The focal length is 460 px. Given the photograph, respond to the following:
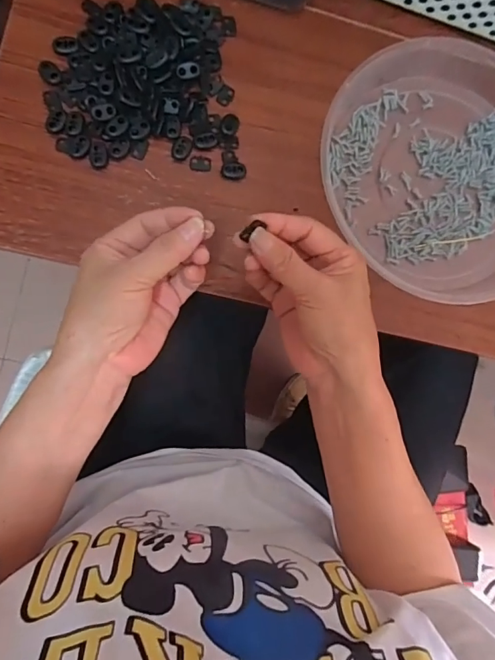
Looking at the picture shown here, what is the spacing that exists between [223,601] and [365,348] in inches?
6.68

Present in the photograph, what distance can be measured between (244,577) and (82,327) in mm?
171

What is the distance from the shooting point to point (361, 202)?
42.1 centimetres

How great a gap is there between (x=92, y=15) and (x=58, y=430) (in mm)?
353

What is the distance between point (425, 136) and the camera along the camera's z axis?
437mm

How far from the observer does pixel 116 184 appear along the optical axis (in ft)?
1.295

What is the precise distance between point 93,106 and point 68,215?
9.2cm

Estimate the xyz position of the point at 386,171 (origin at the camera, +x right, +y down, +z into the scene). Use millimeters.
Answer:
(129, -147, 427)

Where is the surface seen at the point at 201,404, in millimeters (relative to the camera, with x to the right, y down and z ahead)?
(-47, 76, 468)

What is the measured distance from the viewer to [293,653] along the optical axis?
0.718 feet

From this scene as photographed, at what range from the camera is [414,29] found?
17.98 inches

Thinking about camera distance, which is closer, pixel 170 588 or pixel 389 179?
pixel 170 588

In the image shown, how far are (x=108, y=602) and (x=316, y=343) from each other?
0.607ft

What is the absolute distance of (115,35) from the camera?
1.287 feet

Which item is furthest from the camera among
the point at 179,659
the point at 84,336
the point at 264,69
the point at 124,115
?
the point at 264,69

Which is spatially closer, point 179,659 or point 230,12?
point 179,659

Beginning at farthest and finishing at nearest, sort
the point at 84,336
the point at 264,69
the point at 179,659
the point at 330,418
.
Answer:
the point at 264,69
the point at 330,418
the point at 84,336
the point at 179,659

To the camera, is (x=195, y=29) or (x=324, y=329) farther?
(x=195, y=29)

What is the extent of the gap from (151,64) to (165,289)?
205mm

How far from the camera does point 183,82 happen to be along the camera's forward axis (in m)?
0.401

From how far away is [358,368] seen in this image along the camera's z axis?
0.970 ft

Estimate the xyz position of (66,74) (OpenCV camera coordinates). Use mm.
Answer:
(-153, -215, 387)

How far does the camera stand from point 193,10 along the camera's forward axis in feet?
1.350
